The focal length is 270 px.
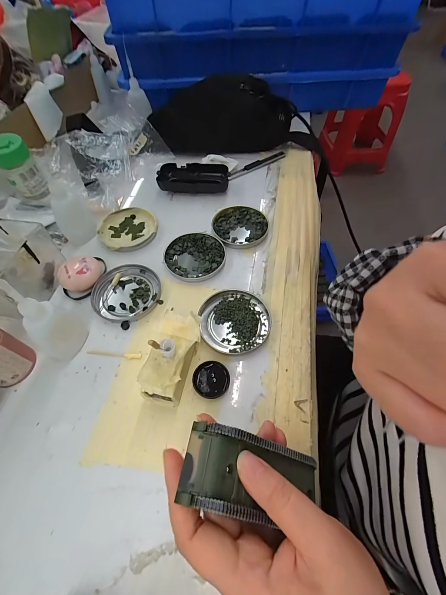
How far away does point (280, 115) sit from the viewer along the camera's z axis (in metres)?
0.475

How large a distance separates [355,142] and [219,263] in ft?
6.796

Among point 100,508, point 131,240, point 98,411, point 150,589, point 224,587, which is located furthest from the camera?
point 131,240

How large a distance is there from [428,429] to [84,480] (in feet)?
0.829

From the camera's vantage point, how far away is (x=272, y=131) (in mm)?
503

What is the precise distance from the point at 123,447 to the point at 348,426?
268 mm

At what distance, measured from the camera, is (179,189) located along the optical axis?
1.368ft

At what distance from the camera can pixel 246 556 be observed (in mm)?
140

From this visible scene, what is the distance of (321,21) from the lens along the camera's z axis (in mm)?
473

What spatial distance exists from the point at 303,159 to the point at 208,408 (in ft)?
1.497

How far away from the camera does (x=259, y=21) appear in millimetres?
465

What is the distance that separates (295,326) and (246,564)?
0.206 meters

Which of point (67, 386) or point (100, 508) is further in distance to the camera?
point (67, 386)

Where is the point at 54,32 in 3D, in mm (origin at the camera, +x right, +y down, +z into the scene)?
(-301, -472, 480)

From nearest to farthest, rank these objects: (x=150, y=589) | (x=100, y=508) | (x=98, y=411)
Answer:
1. (x=150, y=589)
2. (x=100, y=508)
3. (x=98, y=411)

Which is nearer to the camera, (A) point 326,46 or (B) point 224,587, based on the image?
(B) point 224,587

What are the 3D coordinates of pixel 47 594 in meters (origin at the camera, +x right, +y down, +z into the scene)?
(-0.124, 0.209, 0.190)

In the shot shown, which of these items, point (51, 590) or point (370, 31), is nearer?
point (51, 590)

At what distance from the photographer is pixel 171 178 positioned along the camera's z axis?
0.445m

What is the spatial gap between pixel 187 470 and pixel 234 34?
0.651 m

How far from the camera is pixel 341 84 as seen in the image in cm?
53.9

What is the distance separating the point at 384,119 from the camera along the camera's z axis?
1625 millimetres

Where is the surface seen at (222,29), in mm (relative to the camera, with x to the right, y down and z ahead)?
(-1, -467, 469)
